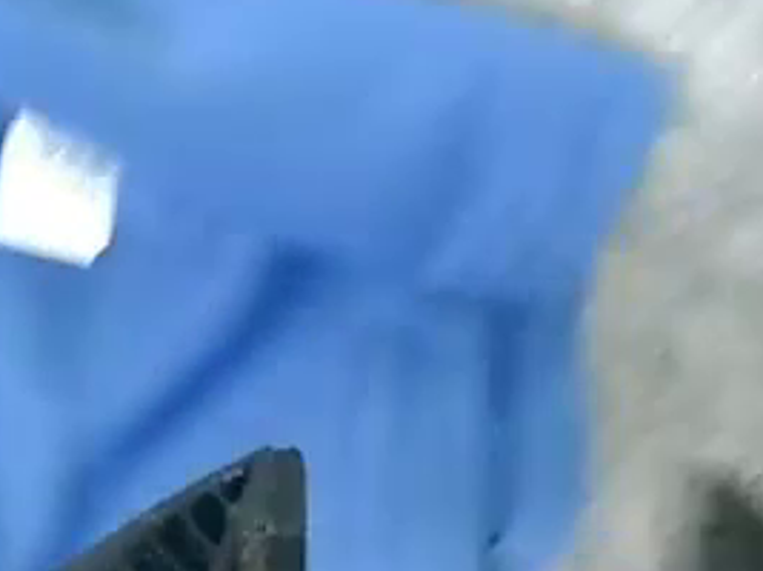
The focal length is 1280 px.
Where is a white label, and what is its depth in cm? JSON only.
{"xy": [50, 192], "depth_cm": 18.8}
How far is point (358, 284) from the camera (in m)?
0.202
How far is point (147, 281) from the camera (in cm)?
19.5
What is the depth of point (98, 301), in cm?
19.4
